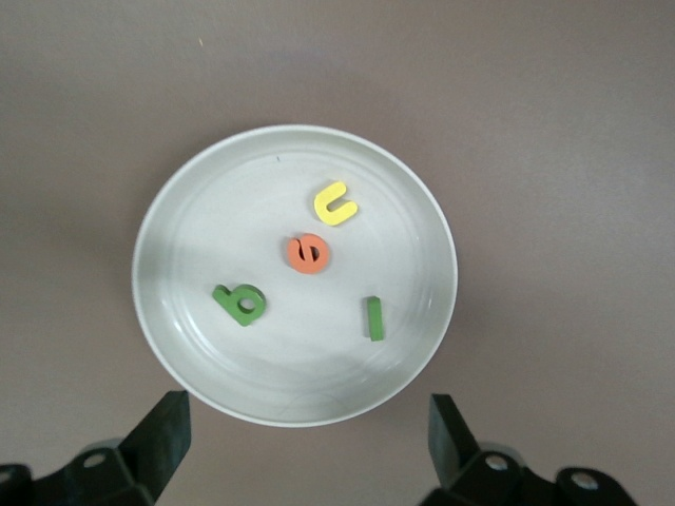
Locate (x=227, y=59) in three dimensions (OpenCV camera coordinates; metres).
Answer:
(-0.065, -0.113, 0.235)

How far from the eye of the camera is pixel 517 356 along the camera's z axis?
307 mm

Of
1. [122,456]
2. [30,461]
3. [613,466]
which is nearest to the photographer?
[122,456]

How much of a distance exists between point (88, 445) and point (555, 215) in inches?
14.76

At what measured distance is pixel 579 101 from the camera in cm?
25.8

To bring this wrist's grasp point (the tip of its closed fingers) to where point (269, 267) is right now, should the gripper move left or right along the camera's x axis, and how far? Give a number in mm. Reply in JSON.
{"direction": "left", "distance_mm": 36}

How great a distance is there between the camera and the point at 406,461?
32.6 centimetres

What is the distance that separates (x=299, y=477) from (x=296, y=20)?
324 mm

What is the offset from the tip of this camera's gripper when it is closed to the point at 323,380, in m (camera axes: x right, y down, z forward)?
(-0.001, 0.031, 0.130)

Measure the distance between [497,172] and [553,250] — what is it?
7.2 cm

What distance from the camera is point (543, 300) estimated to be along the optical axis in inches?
11.66

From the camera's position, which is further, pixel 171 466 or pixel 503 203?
pixel 503 203

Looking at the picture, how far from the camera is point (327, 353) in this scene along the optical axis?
0.957 feet

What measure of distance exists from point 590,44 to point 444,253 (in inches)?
6.15

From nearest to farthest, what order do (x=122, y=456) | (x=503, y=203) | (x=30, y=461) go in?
(x=122, y=456)
(x=503, y=203)
(x=30, y=461)

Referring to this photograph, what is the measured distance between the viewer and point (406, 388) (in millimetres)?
307

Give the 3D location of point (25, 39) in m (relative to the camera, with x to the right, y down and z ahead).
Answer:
(-0.173, -0.119, 0.223)

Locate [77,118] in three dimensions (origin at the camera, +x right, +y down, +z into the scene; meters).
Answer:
(-0.154, -0.080, 0.237)

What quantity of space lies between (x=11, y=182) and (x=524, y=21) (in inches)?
12.74

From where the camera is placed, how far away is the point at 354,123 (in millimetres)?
251

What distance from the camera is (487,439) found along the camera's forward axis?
0.327m

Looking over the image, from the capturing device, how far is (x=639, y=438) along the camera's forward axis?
339mm

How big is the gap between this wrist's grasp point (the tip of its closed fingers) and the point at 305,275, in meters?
0.120

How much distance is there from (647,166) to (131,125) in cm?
33.4

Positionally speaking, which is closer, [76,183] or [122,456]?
[122,456]

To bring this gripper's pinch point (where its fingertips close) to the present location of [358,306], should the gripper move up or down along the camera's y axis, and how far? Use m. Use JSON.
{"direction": "up", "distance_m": 0.024}
